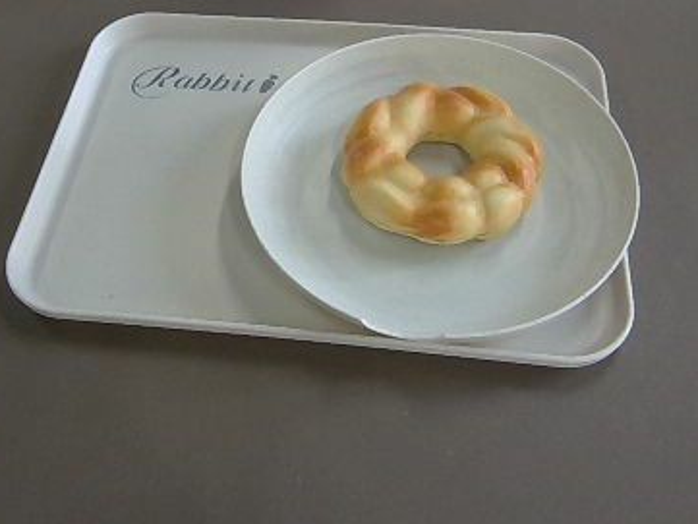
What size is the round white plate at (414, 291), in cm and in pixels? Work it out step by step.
Actual size ≈ 19.7 cm
Edge pixels: (242, 186), (637, 186)
Size in pixels = 637 - 242 = 395 px
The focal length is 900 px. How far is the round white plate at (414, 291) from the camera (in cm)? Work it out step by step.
Depth = focal length × actual size / size in pixels = 900 × 19.7 / 395 = 44.9 cm
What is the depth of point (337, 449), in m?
0.394
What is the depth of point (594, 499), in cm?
37.5
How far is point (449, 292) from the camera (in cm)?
43.5
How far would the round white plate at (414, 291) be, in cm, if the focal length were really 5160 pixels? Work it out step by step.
Depth = focal length × actual size / size in pixels = 5160 × 19.7 / 395 = 257.3 cm
